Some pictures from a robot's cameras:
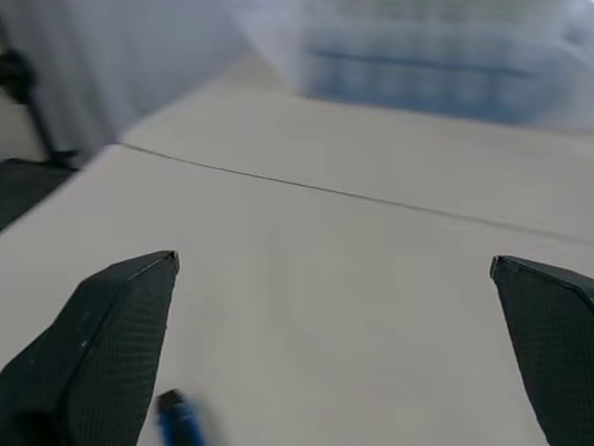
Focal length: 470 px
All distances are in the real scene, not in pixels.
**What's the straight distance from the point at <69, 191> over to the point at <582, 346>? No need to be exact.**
0.35 meters.

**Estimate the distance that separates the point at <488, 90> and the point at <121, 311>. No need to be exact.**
0.42 meters.

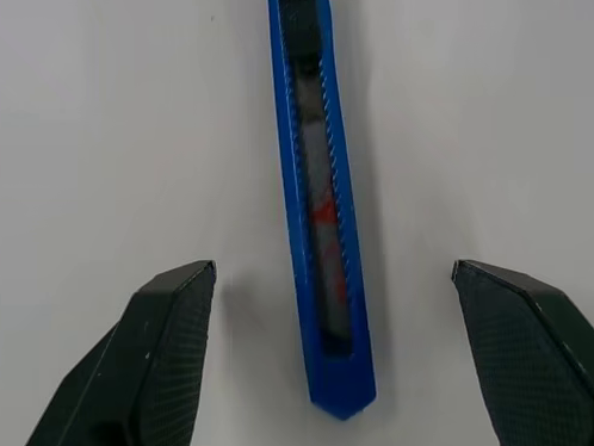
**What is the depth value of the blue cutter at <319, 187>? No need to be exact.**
0.10 meters.

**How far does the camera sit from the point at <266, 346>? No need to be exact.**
0.11 meters.

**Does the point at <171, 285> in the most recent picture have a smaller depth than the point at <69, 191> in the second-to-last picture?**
Yep.

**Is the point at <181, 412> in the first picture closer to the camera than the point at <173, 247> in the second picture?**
Nope.

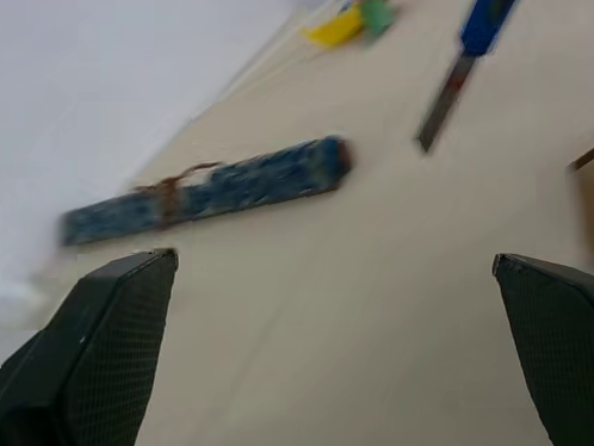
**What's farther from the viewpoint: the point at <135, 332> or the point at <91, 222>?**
The point at <91, 222>.

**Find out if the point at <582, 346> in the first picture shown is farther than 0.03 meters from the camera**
Yep.

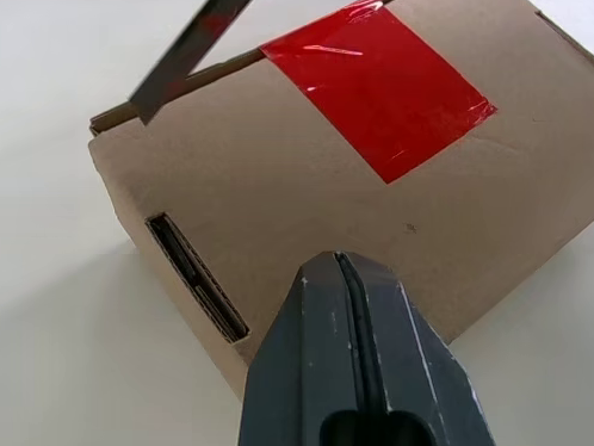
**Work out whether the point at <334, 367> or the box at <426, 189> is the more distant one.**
The box at <426, 189>.

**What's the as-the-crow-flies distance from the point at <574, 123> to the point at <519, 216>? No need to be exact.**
0.04 meters.

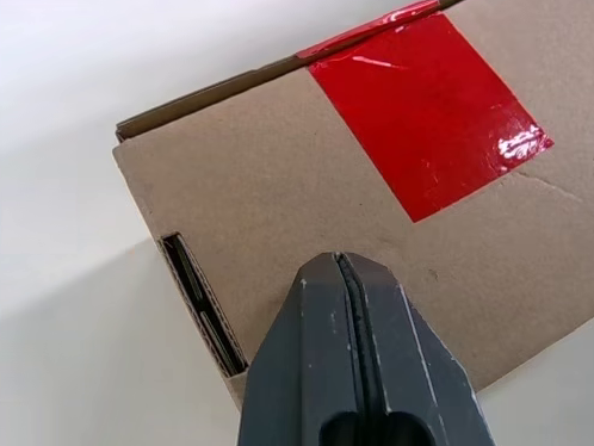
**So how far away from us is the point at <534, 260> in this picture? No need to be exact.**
0.10 meters.

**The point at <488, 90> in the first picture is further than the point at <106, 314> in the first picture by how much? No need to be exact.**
0.35 meters.

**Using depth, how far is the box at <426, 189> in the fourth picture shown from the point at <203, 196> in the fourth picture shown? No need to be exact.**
0.05 meters.

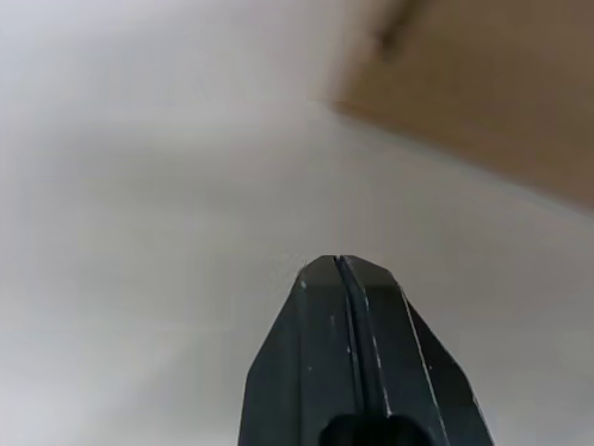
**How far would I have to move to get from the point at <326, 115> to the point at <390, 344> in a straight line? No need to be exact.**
0.06 meters.

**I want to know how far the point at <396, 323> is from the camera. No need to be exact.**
0.07 meters.

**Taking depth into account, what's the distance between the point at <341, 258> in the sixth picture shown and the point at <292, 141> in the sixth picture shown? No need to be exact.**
0.03 meters.

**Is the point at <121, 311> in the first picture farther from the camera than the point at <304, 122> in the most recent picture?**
Nope.

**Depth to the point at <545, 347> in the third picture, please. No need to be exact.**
0.08 meters.

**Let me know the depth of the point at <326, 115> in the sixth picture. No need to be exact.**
0.11 meters.

